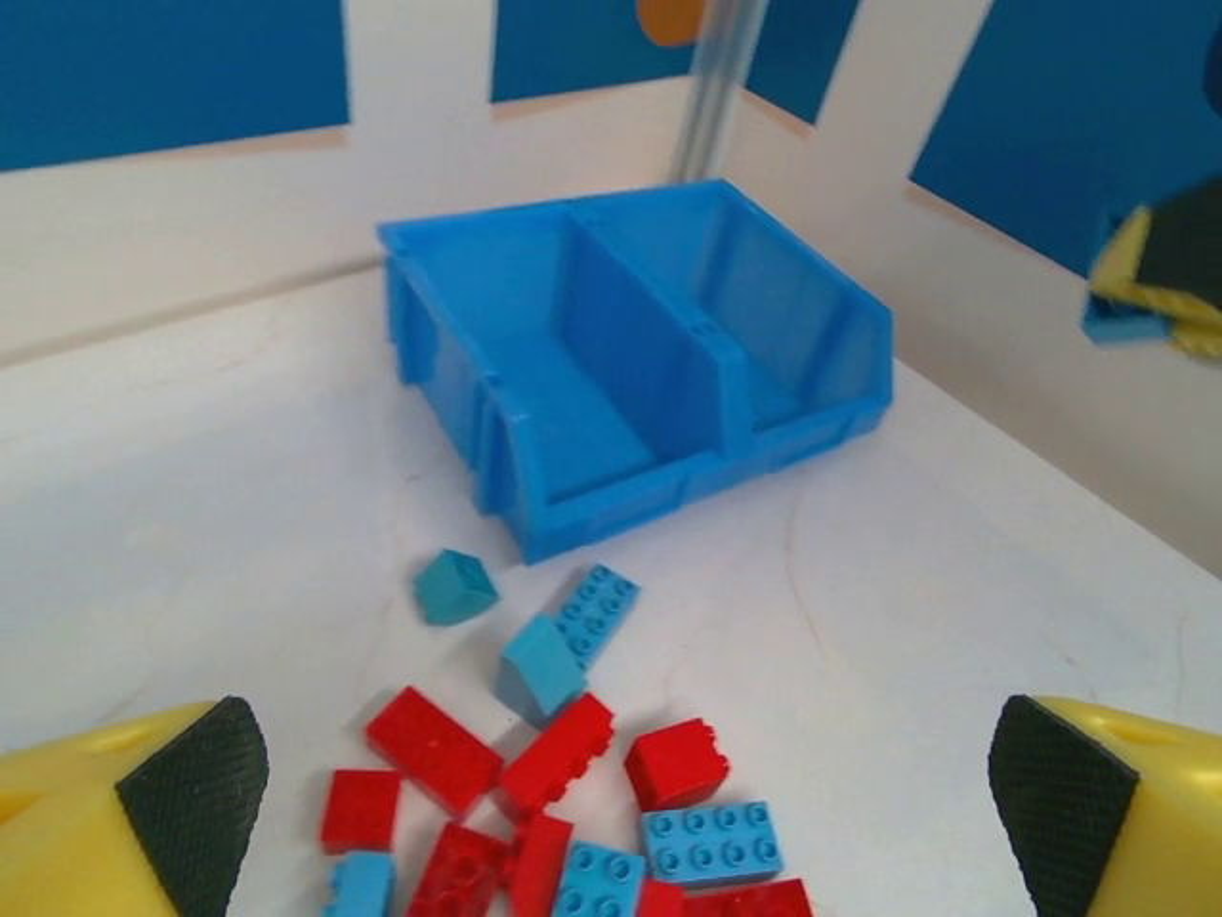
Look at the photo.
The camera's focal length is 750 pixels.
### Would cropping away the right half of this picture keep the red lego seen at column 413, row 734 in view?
yes

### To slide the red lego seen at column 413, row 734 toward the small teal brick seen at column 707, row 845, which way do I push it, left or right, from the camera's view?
right

